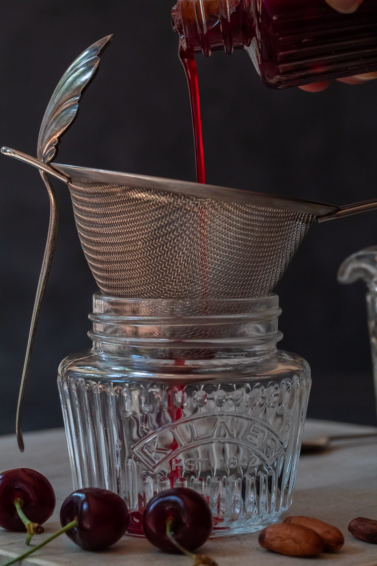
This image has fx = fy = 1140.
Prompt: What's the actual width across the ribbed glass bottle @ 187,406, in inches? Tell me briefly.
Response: 3.4 inches, roughly.

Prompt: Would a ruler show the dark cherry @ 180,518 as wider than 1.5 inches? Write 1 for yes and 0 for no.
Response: 0

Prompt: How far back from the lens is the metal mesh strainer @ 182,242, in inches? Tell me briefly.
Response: Somewhere near 15.9 inches.

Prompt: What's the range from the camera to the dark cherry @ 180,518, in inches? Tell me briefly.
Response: Approximately 14.1 inches.

